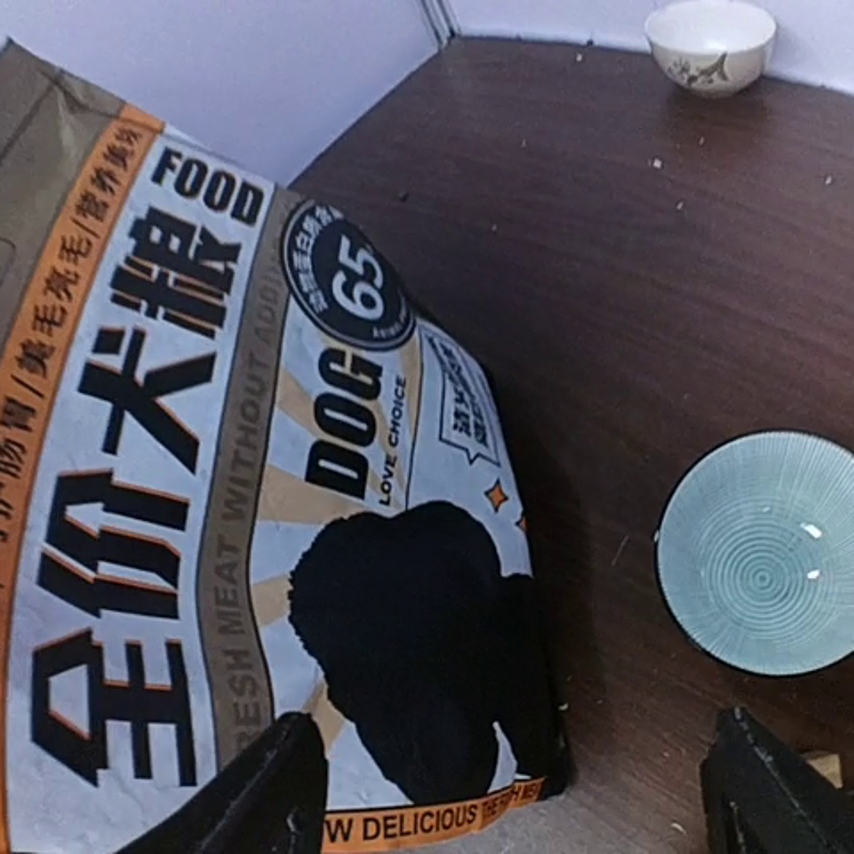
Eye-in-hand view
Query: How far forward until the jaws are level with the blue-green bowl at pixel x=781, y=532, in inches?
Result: Still 6.3 in.
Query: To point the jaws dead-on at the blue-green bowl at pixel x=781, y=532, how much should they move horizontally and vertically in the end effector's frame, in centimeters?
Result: Shift 13.1 cm to the right and 6.7 cm down.
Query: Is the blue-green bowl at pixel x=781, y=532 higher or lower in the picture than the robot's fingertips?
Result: In the picture, the blue-green bowl at pixel x=781, y=532 appears higher than the robot's fingertips.
